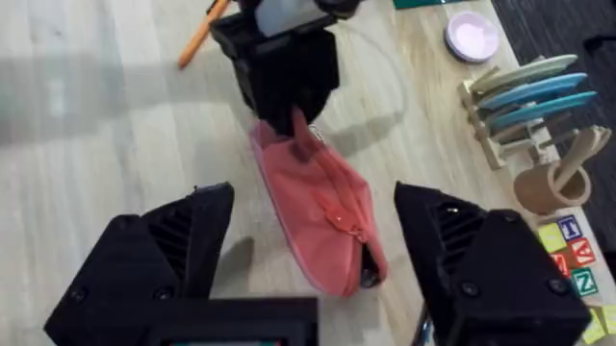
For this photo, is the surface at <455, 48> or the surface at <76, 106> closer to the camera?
the surface at <76, 106>
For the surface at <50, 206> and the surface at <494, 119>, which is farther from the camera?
the surface at <494, 119>
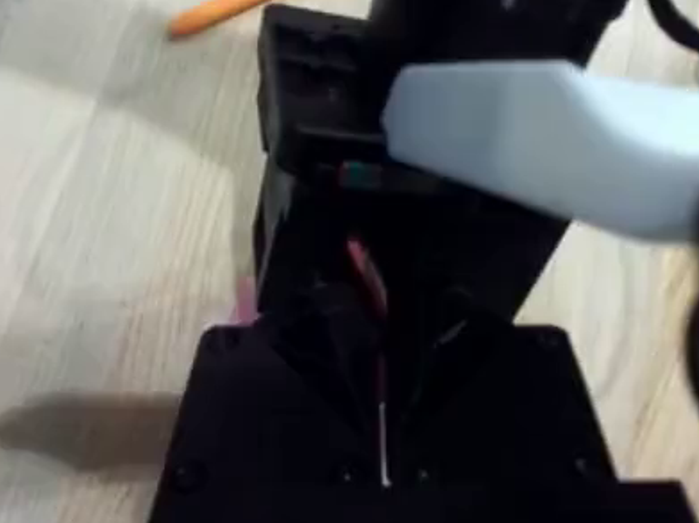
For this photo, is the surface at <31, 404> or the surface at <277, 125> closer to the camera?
the surface at <277, 125>
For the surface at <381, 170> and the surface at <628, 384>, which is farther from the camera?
the surface at <628, 384>
